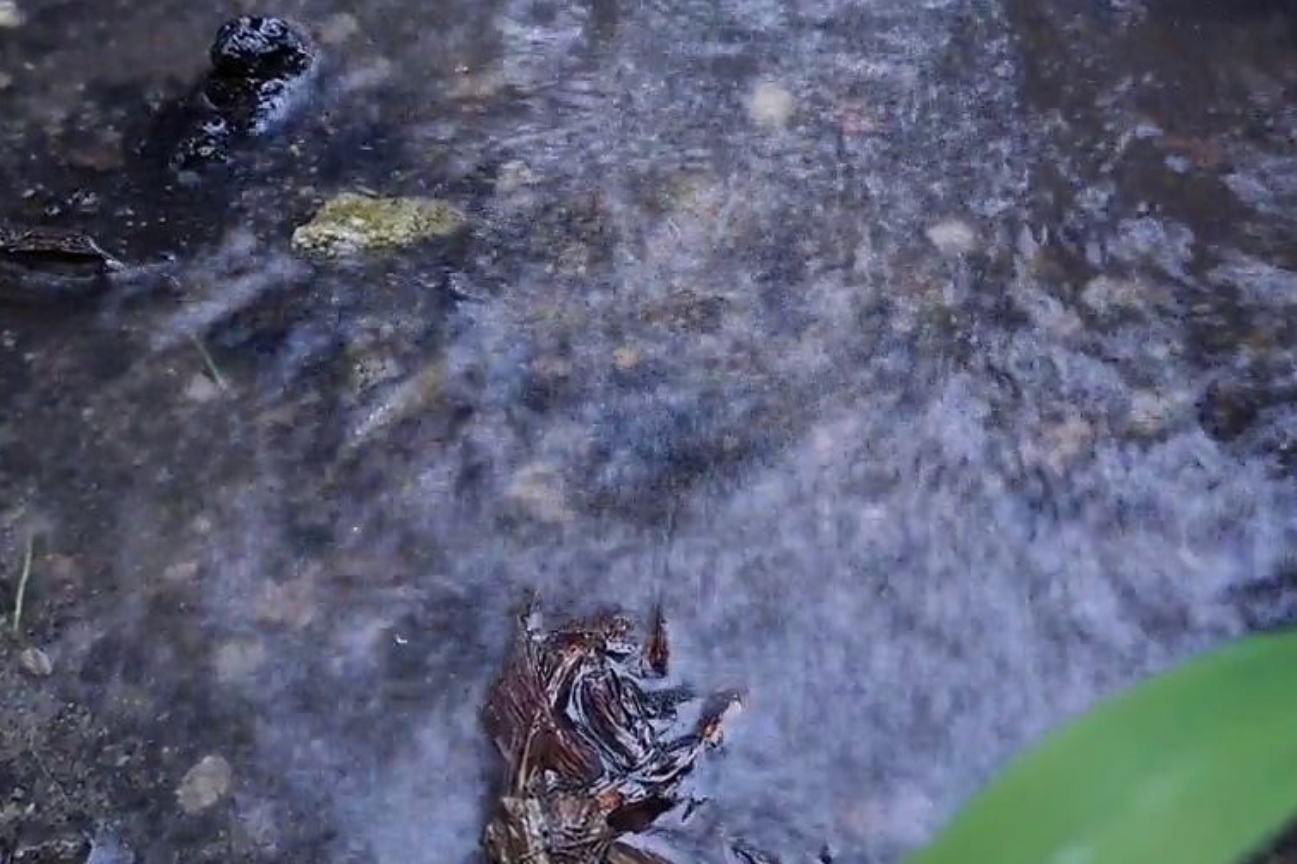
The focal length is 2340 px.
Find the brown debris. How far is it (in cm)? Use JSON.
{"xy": [590, 765], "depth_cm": 50.6}
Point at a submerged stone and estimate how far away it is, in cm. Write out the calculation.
Position in the image: (375, 225)
Endpoints: (296, 234), (462, 213)
Size in pixels = sqrt((462 - 296)^2 + (234 - 213)^2) = 167 px
Real size ≈ 4.5 cm
Distance = focal length * real size / size in pixels = 2340 * 4.5 / 167 = 63.1 cm
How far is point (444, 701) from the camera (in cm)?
52.4
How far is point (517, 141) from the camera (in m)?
0.644
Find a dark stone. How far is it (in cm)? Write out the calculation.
Position in the image: (236, 93)
Endpoints: (160, 162), (301, 30)
Size in pixels = sqrt((301 - 160)^2 + (162 - 30)^2) = 193 px
Real size ≈ 5.4 cm
Distance = focal length * real size / size in pixels = 2340 * 5.4 / 193 = 65.5 cm
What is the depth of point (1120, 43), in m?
0.668
